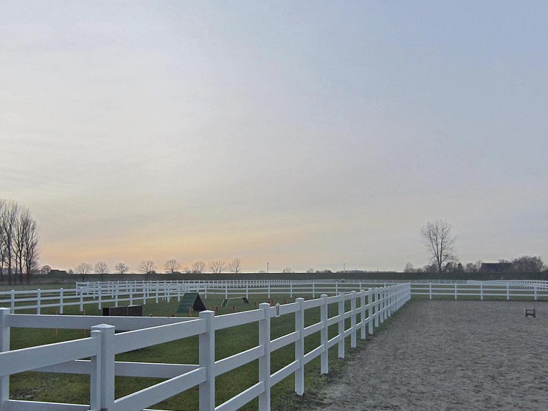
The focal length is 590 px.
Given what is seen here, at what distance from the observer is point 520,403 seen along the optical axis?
25.5 feet

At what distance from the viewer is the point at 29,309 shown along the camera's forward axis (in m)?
27.1

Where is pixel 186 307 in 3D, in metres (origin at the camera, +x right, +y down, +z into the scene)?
(-3.81, 4.43, 25.12)

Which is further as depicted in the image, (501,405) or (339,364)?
(339,364)

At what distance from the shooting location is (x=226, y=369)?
554 centimetres

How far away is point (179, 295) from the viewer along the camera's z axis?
1576 inches

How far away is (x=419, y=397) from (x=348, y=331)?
5263 mm

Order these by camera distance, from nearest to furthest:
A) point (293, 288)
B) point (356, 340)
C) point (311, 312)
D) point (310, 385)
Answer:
1. point (310, 385)
2. point (356, 340)
3. point (311, 312)
4. point (293, 288)

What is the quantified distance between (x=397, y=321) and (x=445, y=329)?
12.1 ft

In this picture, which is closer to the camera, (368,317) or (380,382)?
(380,382)

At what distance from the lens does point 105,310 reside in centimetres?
1705

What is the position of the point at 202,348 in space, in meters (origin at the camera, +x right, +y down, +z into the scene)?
(-0.62, 1.24, 4.98)

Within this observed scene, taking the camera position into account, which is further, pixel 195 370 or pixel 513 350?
pixel 513 350

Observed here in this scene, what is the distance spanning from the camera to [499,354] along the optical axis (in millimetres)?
12607

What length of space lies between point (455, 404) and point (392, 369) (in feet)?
9.73

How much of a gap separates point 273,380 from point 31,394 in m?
3.51

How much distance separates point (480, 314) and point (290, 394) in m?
19.1

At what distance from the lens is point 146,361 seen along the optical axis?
1063 centimetres

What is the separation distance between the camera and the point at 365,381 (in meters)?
9.45

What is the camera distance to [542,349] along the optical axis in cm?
1341

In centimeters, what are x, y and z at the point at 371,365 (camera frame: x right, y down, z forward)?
(189, 310, 1121)

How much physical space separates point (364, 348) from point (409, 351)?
1.28 metres

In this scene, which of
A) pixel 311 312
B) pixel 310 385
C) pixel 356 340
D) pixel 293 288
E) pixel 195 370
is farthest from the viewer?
pixel 293 288
